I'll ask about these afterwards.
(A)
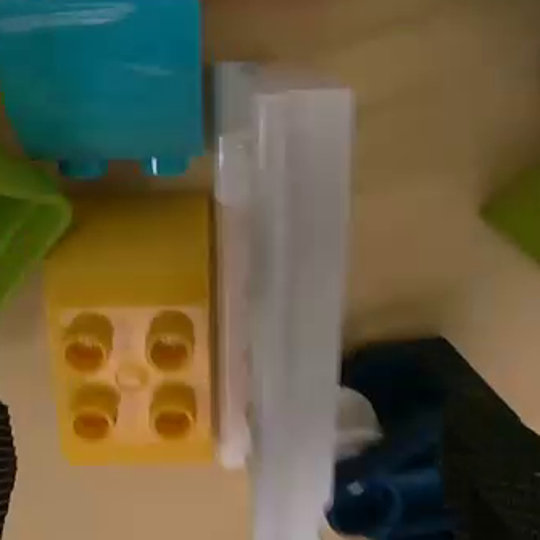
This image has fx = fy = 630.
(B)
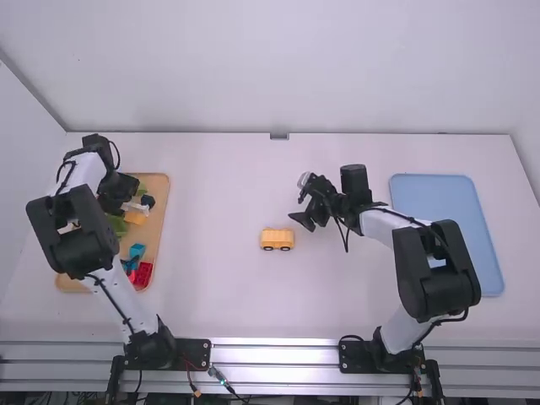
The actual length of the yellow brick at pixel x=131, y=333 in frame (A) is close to 5 centimetres.
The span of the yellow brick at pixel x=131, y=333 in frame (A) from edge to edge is 3 centimetres.
